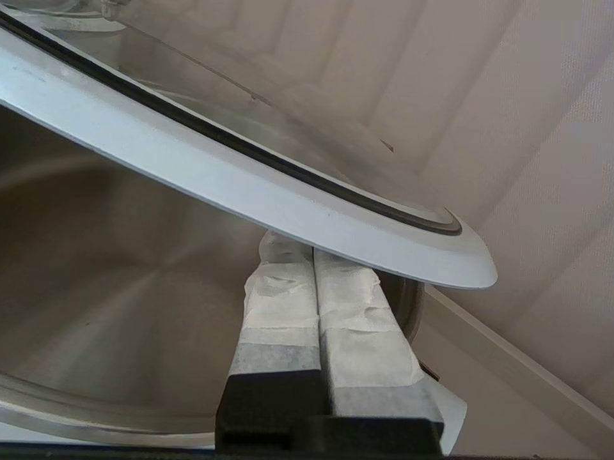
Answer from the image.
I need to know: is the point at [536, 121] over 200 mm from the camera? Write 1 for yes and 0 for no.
1
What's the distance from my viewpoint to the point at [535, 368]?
379 mm
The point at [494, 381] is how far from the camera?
386 mm
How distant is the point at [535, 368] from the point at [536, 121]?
216 mm
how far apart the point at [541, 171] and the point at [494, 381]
192 mm
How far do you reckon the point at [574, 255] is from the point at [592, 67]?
147 mm
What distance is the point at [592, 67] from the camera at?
327 mm
